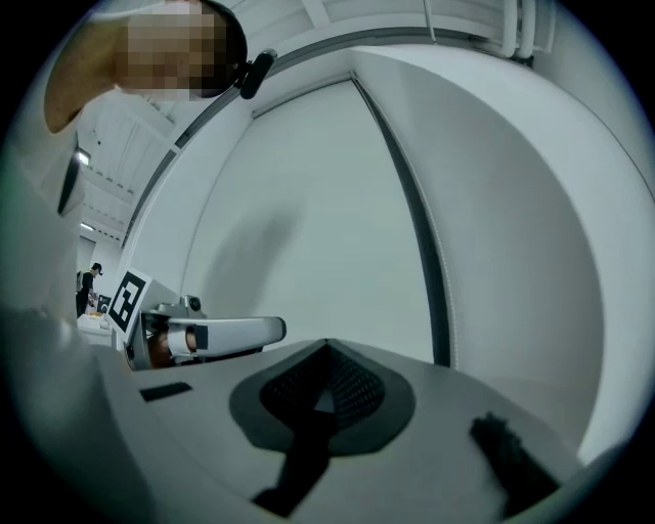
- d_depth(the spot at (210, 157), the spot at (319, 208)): 9 inches
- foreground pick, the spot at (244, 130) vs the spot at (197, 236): the spot at (197, 236)
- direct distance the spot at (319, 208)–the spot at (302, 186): 4 inches
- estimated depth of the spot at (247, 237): 15 inches
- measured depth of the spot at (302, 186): 14 inches
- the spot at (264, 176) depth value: 18 inches
